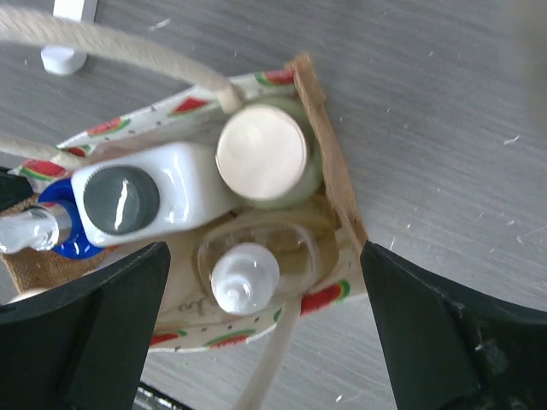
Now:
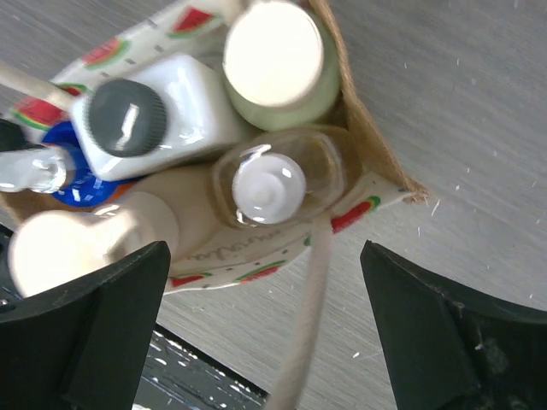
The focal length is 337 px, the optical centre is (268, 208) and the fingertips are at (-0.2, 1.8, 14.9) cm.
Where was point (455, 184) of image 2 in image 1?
[407, 222]
